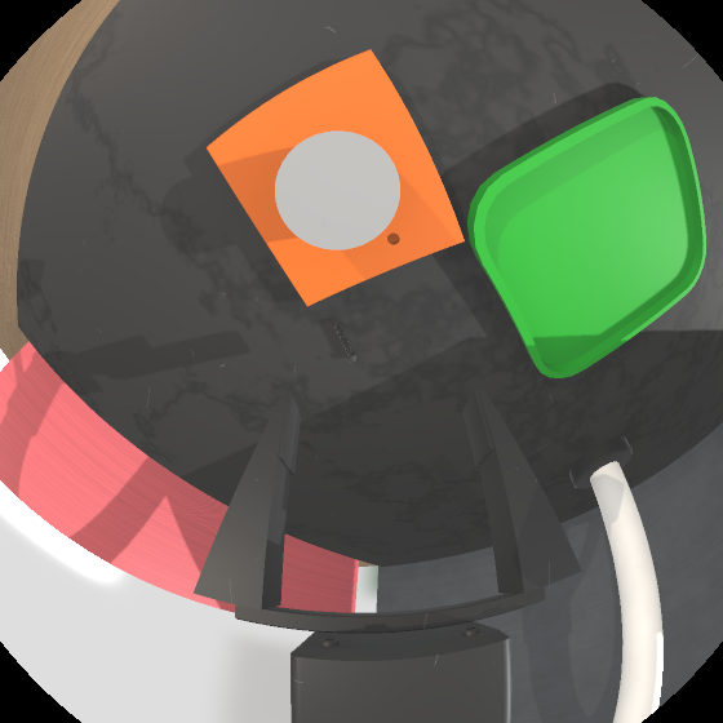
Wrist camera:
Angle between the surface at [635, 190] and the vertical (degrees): 90
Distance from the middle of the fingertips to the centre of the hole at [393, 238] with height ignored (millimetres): 54
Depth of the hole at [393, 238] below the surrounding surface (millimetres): 4
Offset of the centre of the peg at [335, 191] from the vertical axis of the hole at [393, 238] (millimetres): 33
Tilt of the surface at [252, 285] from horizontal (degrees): 0
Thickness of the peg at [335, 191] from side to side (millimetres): 44
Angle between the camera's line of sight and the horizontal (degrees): 51
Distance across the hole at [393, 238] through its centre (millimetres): 6
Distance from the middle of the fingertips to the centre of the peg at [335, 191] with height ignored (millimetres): 81
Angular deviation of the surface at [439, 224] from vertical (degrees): 90
